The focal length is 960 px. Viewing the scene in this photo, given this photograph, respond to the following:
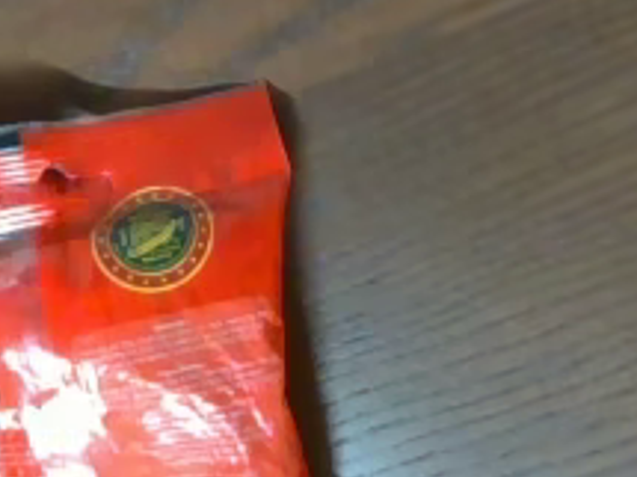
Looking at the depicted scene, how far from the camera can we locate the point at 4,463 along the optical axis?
0.760ft

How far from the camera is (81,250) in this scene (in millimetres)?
224

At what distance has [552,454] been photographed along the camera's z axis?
25.2 cm

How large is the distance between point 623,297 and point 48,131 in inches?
5.75

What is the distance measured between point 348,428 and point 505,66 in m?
0.099

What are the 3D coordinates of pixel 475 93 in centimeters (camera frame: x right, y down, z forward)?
(3.7, -3.6, 24.2)

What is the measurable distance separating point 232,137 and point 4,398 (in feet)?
0.277

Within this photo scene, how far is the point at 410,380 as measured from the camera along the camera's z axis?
25.3 cm

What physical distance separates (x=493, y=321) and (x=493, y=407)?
0.022m

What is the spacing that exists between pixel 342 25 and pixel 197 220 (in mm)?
62

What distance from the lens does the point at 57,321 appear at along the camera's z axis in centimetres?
22.0

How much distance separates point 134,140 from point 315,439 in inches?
3.60

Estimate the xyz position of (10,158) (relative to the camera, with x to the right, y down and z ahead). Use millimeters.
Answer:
(-76, -20, 230)

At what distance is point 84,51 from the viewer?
24.9cm

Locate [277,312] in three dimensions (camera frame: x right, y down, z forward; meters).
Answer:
(-0.010, 0.017, 0.226)

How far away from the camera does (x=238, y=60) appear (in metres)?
0.246

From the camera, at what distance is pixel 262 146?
237 millimetres

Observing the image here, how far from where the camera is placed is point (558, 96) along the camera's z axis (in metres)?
0.241
